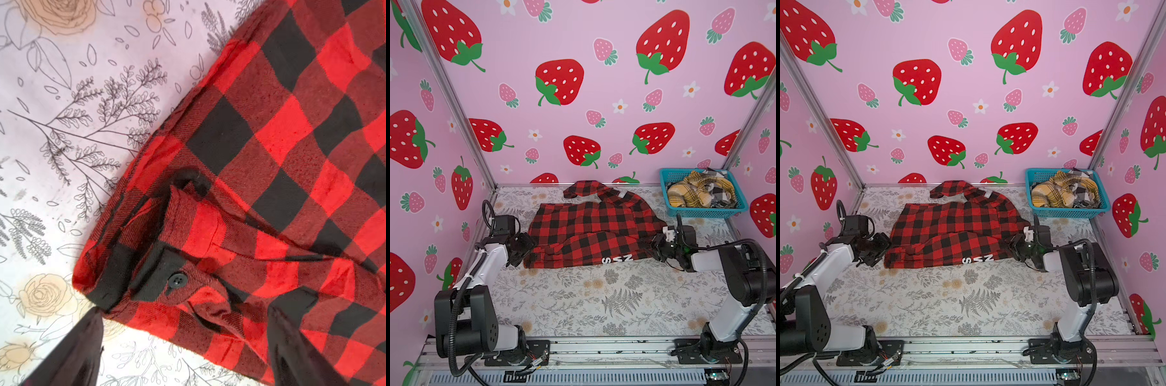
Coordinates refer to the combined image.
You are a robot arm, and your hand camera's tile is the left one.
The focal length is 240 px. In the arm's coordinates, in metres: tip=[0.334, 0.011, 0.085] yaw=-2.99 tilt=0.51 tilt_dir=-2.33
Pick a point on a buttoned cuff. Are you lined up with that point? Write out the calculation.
Buttoned cuff: pixel (176, 279)
Going straight down, the gripper lands at: (150, 263)
Gap right in the picture ~ 0.015 m
Gap up in the picture ~ -0.012 m
Picture right, in the arm's axes = (cos(yaw), sin(yaw)) = (cos(-2.99), sin(-2.99)) = (-0.989, -0.151)
Picture up, in the arm's axes = (-sin(yaw), cos(yaw)) = (0.151, -0.989)
Move = gap right * picture right + gap up * picture up = 0.015 * (-0.989, -0.151) + (-0.012) * (0.151, -0.989) = (-0.017, 0.010) m
New position = tip + move = (0.334, 0.011) + (-0.017, 0.010) = (0.317, 0.021) m
Distance to move = sqrt((-0.017)**2 + 0.010**2) = 0.01972 m
Lined up (within 0.02 m)? 0.01972 < 0.02, so yes
